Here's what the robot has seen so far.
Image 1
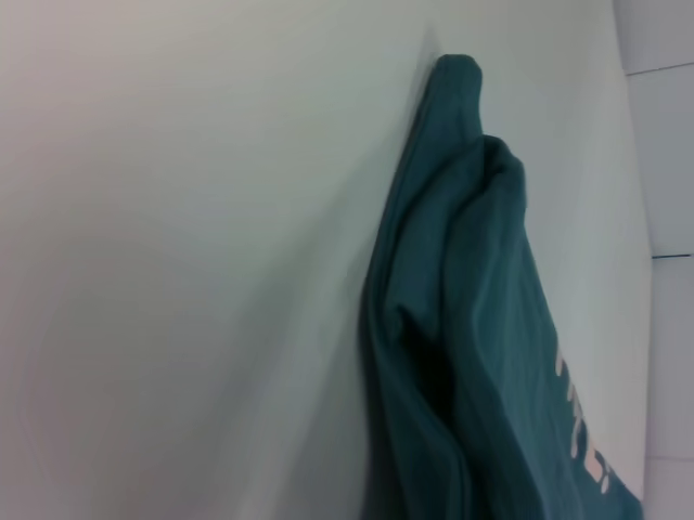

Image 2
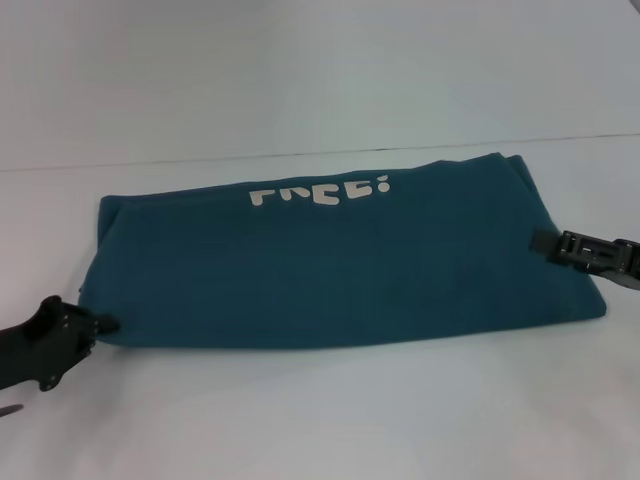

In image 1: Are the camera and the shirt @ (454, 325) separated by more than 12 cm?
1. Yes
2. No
1
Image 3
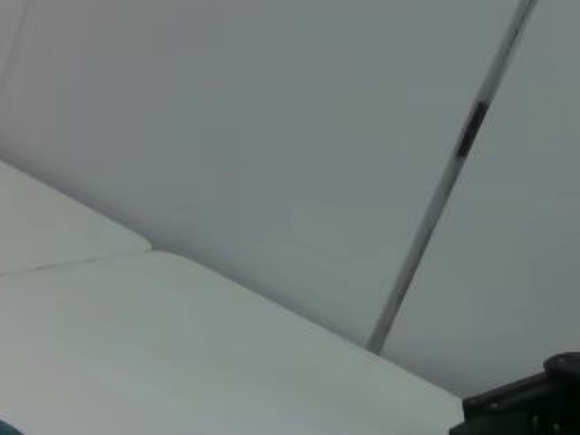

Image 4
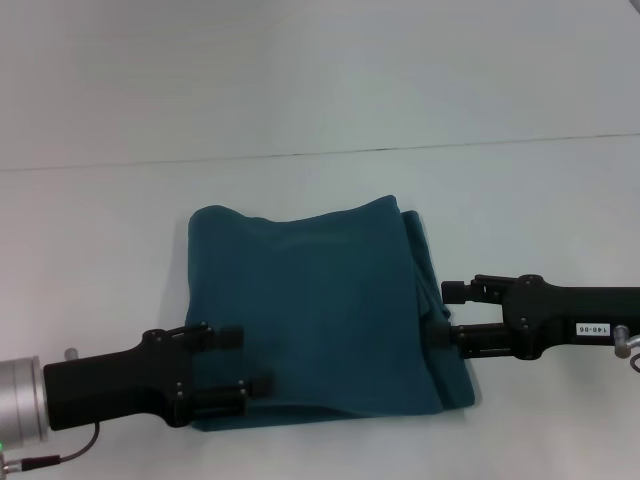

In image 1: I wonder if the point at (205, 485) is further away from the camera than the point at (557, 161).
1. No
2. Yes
1
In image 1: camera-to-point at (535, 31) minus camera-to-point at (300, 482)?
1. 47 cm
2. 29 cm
2
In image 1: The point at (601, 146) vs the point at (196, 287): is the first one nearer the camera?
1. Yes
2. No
2
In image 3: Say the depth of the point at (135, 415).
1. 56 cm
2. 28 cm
1
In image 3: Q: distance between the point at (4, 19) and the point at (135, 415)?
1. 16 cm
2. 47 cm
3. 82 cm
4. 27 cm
2
